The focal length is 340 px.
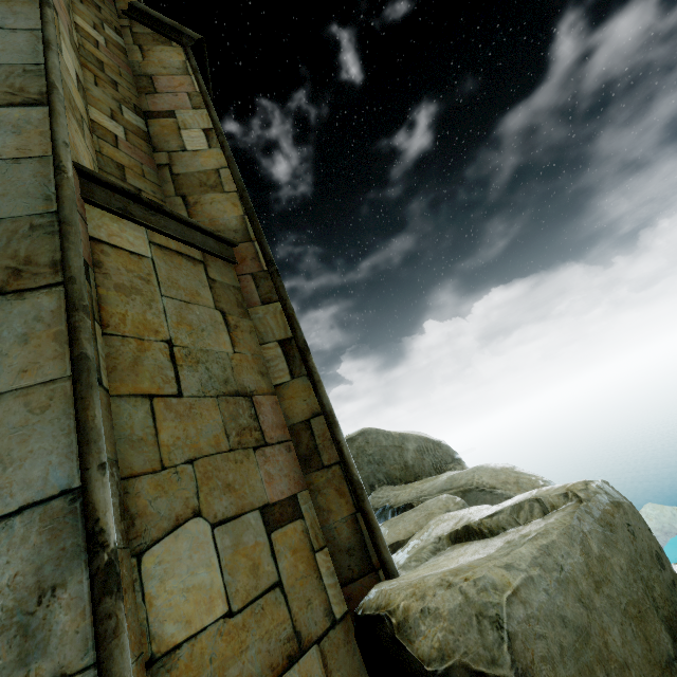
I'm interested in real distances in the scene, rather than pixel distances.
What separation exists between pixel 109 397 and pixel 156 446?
376 millimetres

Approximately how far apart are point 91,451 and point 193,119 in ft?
15.7

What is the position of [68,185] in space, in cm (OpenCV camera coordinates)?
(-170, -96, 213)

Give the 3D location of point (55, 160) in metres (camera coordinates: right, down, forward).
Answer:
(-1.84, -1.16, 2.20)

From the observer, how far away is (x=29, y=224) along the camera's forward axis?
1982 millimetres

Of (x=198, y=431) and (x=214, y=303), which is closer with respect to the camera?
(x=198, y=431)

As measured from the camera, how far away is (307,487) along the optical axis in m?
2.74

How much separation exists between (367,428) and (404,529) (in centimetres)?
537

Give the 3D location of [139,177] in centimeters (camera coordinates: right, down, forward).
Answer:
(-218, -176, 370)

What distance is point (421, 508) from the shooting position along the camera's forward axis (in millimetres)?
6301

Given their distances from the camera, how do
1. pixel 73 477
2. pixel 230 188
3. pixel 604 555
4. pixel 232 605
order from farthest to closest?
pixel 230 188, pixel 604 555, pixel 232 605, pixel 73 477

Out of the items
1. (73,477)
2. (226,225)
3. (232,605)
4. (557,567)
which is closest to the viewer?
(73,477)

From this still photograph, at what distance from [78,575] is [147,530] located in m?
0.39

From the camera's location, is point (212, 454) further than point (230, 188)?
No

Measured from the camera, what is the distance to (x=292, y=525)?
95.2 inches

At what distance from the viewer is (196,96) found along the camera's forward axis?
4852 mm

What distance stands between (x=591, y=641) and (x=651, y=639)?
613 mm

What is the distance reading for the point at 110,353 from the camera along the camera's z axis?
202cm

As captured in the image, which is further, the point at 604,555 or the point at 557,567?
the point at 604,555

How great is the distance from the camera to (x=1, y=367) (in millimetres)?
1601

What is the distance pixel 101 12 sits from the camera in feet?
16.6

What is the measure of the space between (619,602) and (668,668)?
43 cm

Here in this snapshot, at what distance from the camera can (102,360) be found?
1923mm
